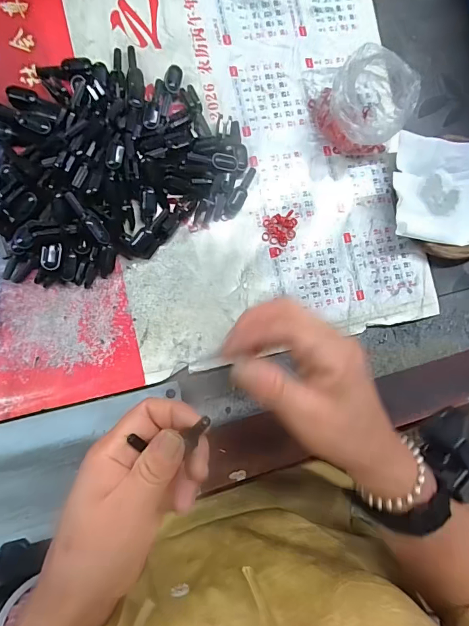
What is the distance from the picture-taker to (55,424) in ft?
0.950

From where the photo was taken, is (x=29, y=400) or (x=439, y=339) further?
(x=439, y=339)

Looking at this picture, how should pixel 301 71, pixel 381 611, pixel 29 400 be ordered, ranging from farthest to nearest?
pixel 301 71 → pixel 29 400 → pixel 381 611

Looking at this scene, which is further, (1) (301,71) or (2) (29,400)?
(1) (301,71)

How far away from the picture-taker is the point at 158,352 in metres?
0.311

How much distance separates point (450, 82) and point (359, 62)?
0.434 ft

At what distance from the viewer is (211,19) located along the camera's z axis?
0.331 metres

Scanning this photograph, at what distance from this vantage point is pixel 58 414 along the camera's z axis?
0.293 metres

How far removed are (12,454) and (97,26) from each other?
1.142 ft

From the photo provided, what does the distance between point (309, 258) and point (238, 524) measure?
0.758 ft

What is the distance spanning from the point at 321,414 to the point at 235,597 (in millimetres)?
129

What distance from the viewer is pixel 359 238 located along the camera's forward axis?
13.58 inches

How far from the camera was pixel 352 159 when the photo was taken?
34.9cm

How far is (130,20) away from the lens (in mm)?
318

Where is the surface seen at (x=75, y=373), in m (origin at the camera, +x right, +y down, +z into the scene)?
(-0.127, 0.048, 0.301)

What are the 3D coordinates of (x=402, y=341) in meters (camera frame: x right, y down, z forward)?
(0.157, 0.026, 0.352)

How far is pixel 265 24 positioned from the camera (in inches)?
13.32

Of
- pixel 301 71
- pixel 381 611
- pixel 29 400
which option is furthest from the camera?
pixel 301 71

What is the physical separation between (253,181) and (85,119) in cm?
14.2

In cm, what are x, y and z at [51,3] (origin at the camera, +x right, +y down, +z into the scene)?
(-14.9, -25.2, 30.8)

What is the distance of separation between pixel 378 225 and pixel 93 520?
0.319 metres

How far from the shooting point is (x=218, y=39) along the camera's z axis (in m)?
0.331
